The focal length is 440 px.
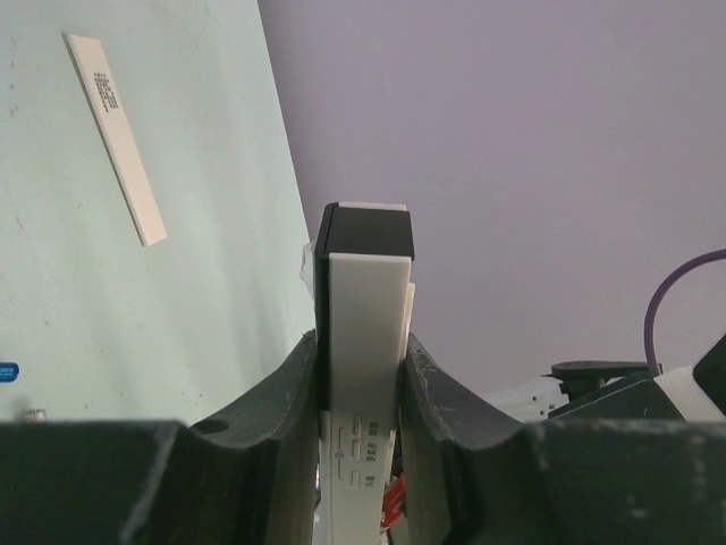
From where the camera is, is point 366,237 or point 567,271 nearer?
point 366,237

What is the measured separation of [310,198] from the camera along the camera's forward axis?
0.784m

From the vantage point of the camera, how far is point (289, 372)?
106 millimetres

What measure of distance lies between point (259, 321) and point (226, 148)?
0.200 metres

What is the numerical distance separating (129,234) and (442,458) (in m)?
0.330

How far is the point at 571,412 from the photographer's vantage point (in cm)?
19.4

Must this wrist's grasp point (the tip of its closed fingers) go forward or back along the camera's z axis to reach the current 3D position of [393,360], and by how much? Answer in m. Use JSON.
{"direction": "back", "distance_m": 0.035}

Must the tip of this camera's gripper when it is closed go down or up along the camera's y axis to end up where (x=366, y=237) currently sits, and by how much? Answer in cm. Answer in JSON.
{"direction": "up", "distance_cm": 2.7}

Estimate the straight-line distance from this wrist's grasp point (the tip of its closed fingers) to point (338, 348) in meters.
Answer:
0.038

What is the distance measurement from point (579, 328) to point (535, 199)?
23.8 centimetres

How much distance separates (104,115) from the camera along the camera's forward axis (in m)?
0.315

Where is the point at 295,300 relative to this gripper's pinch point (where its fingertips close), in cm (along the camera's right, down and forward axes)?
(-10.0, 1.7, 48.0)

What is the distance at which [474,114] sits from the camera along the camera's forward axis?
708 mm

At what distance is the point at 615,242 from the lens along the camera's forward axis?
719 mm

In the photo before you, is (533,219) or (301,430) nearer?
(301,430)

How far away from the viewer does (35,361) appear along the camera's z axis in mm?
241

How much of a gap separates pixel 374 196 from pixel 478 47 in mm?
283

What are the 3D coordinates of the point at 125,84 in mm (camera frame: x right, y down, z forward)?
(-190, -150, 345)

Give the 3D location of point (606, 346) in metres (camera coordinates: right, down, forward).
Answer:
(0.415, 0.123, 0.763)

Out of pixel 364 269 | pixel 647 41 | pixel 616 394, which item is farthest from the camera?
pixel 647 41

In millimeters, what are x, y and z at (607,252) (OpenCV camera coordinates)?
(396, -38, 725)

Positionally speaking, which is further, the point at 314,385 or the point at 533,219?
the point at 533,219

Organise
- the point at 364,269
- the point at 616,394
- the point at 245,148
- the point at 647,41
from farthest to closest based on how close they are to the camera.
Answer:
the point at 647,41 → the point at 245,148 → the point at 616,394 → the point at 364,269

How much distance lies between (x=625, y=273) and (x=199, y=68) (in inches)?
27.30

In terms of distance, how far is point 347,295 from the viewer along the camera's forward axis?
0.103 m

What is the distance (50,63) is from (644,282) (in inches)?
31.92

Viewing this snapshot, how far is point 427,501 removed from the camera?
0.252ft
